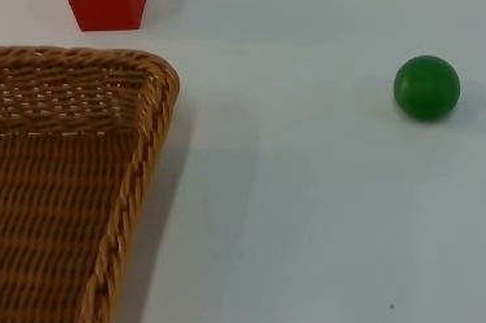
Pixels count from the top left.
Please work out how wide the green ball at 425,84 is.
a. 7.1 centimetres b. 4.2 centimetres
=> b
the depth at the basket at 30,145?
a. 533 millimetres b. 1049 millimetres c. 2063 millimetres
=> a
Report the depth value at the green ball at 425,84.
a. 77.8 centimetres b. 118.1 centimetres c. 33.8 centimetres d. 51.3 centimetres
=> d
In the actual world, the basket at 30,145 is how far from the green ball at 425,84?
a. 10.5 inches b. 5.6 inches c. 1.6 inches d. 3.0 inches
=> a
